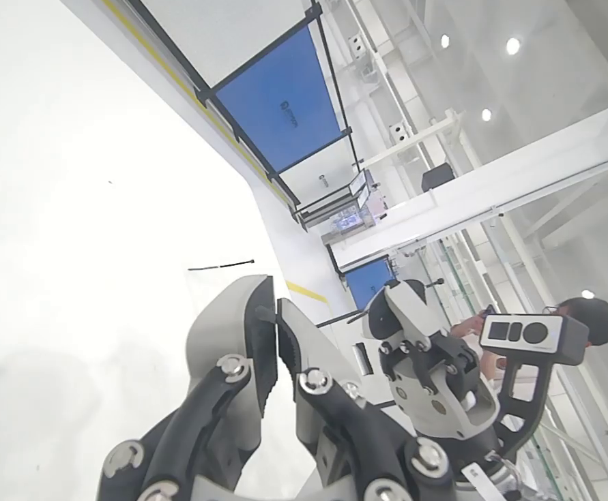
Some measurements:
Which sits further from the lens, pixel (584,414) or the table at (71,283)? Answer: pixel (584,414)
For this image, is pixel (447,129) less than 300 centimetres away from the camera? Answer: No.
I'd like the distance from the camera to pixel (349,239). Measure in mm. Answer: 4123
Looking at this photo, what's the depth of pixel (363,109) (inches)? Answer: 181.5
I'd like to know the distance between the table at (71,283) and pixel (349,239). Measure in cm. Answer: 399.6
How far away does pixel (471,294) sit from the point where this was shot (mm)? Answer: 4413
